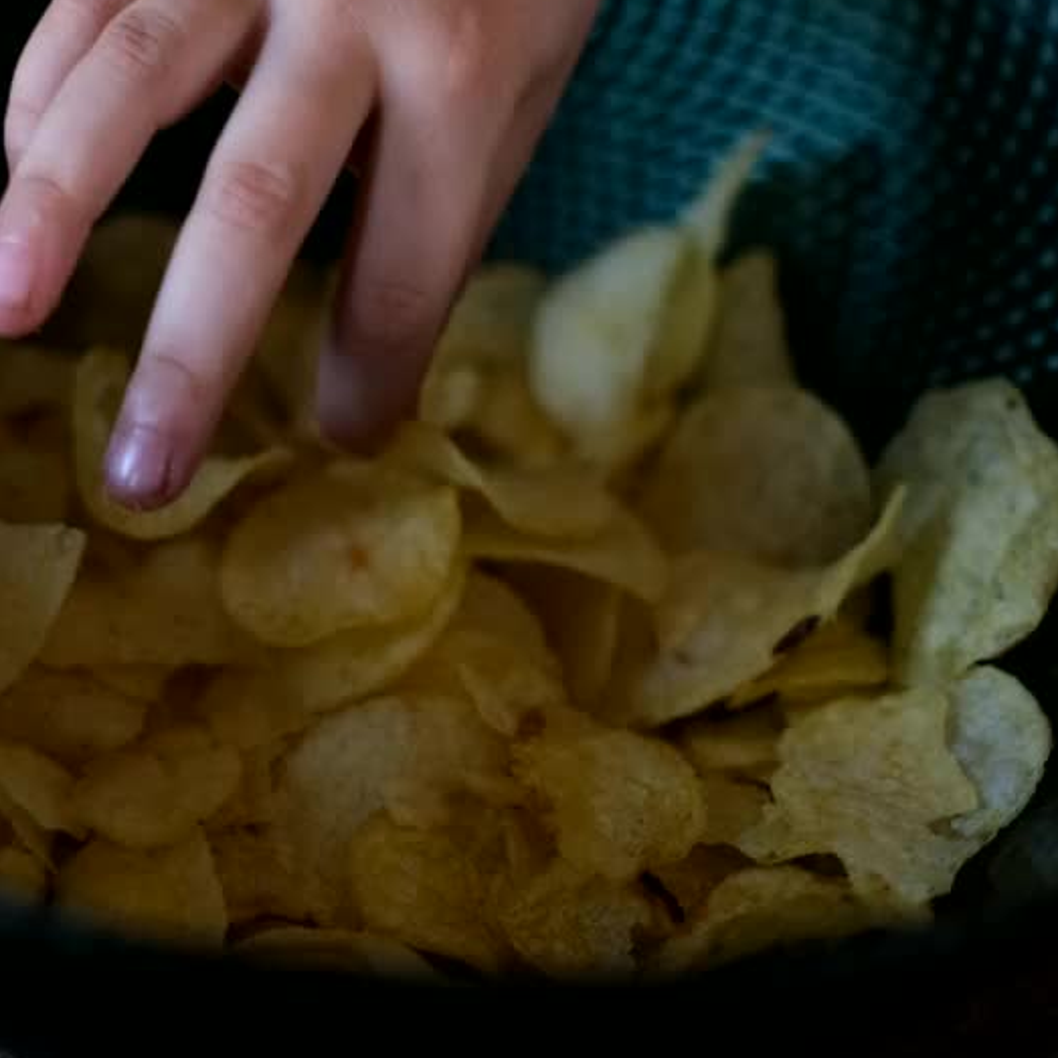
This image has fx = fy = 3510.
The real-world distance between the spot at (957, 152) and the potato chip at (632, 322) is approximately 2.1 in.
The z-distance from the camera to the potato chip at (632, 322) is 19.8 in.
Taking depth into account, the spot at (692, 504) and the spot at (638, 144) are 2.5 in apart.
